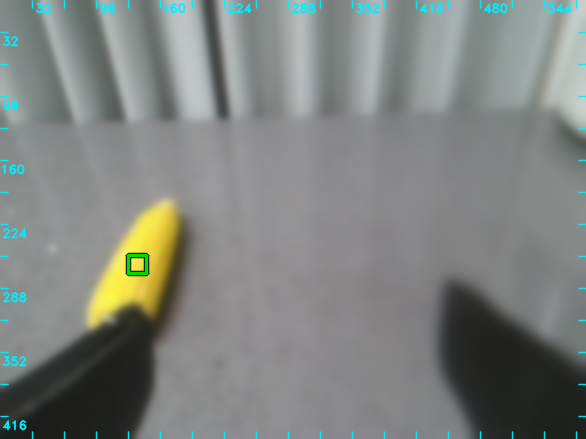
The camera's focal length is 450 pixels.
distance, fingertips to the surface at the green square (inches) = 11.4
